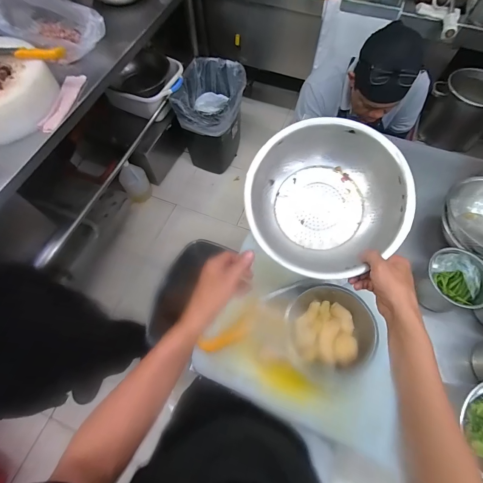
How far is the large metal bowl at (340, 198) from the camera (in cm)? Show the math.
Endpoints: (244, 198), (416, 198)
Physical span ≈ 30.8 cm
Span in pixels = 416 − 244 = 172 px
Focal length ≈ 280 px
Distance from the camera = focal length × physical span ÷ span in pixels = 280 × 30.8 ÷ 172 = 50.1 cm
